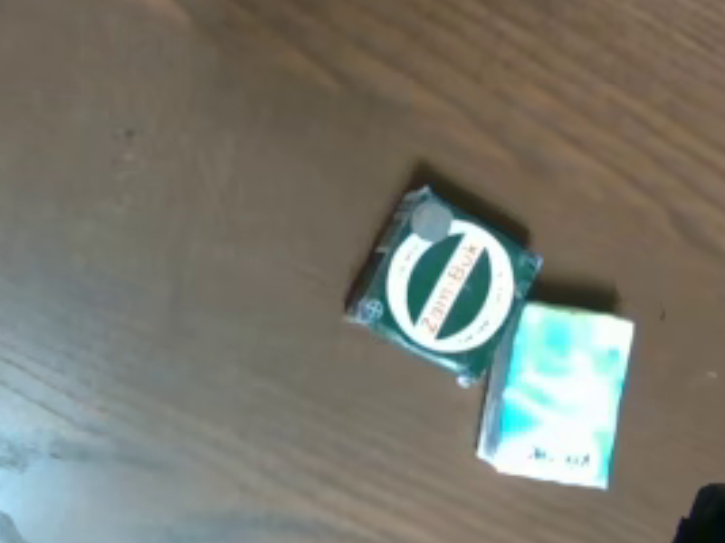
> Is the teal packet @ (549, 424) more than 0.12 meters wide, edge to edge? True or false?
False
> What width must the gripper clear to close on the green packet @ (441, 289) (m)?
0.07
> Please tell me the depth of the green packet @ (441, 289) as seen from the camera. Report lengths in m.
0.38
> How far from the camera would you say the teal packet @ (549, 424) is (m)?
0.38
